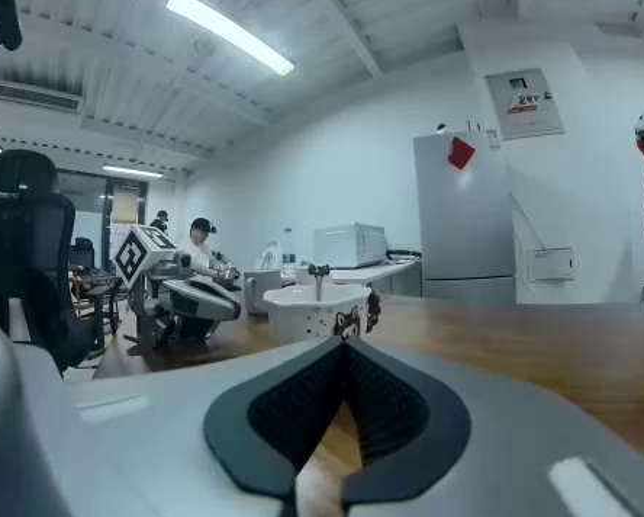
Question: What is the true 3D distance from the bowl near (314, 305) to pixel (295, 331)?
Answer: approximately 27 millimeters

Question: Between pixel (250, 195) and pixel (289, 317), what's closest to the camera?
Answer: pixel (289, 317)

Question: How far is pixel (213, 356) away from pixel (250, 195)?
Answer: approximately 3156 millimeters

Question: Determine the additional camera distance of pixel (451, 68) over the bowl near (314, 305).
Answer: approximately 1149 millimeters

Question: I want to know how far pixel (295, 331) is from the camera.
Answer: approximately 172 millimeters

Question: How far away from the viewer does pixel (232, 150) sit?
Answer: approximately 3460 millimeters

